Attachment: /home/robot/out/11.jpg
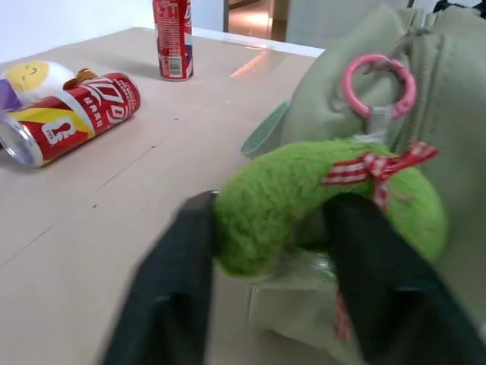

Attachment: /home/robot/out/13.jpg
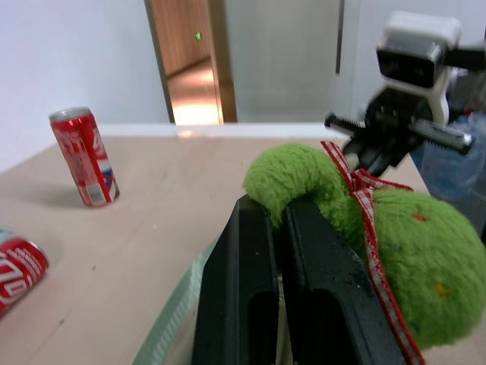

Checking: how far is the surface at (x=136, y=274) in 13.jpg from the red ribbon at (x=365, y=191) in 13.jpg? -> 29.3 centimeters
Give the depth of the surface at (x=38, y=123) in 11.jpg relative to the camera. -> 26.4 centimeters
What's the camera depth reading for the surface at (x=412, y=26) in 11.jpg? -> 12.2 centimeters
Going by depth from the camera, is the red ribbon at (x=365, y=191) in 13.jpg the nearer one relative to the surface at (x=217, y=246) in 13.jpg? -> No
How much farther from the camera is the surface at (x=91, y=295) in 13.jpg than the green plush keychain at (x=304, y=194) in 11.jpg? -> 22.0 centimeters
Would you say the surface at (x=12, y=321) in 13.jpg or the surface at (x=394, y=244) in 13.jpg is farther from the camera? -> The surface at (x=12, y=321) in 13.jpg
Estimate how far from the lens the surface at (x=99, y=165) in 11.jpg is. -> 29.4 centimeters
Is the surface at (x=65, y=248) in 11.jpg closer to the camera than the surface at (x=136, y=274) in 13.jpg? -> Yes
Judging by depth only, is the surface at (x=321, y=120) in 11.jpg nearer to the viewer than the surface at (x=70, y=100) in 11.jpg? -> Yes
